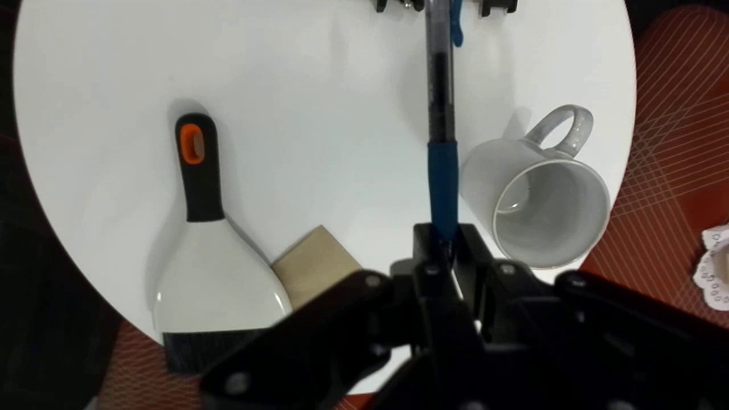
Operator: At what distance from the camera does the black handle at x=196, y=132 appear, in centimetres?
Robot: 38.2 centimetres or so.
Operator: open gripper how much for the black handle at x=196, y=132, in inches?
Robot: Probably around 1.3 inches.
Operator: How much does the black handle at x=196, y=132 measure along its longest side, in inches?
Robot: Best guess, 3.9 inches.
